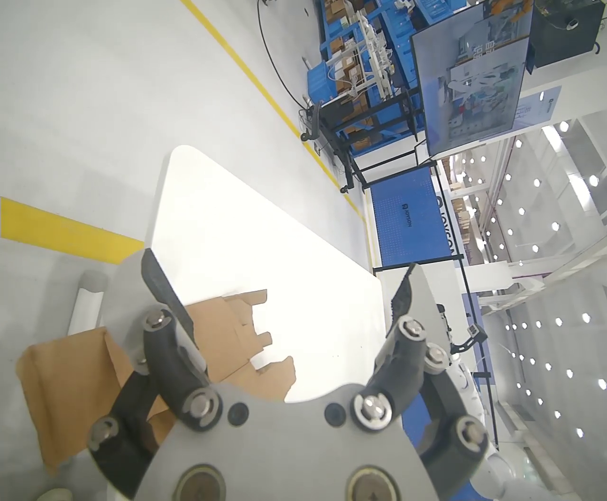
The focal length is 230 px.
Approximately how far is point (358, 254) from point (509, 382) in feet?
18.557

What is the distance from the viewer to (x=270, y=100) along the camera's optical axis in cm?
175.8

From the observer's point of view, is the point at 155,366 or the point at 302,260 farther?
the point at 302,260

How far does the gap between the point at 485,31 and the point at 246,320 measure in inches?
93.93

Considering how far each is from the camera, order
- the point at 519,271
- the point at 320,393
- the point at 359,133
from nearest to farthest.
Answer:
1. the point at 320,393
2. the point at 359,133
3. the point at 519,271

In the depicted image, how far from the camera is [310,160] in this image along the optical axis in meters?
2.205

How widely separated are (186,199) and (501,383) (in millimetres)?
7755

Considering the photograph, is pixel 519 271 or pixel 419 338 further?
pixel 519 271

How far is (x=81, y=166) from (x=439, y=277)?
350.3 centimetres

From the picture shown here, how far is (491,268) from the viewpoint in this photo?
4240 mm

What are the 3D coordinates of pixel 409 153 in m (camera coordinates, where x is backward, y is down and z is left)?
(-2.858, -1.307, -1.537)

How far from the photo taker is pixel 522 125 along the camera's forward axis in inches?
100.26

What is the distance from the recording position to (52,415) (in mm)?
137

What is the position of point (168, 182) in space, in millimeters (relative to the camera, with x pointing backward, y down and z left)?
(-231, -74, 125)

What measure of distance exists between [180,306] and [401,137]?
3.549 meters

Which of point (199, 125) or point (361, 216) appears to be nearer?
point (199, 125)

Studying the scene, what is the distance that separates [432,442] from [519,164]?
19.312 ft

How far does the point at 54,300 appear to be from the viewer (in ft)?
1.813

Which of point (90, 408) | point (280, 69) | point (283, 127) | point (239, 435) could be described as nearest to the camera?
point (239, 435)

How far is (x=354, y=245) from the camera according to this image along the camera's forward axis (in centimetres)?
288.2

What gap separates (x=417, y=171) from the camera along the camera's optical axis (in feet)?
11.542

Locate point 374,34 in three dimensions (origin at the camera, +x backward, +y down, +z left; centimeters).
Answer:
(-210.5, -217.8, -84.2)

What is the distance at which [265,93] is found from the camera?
1.705 m
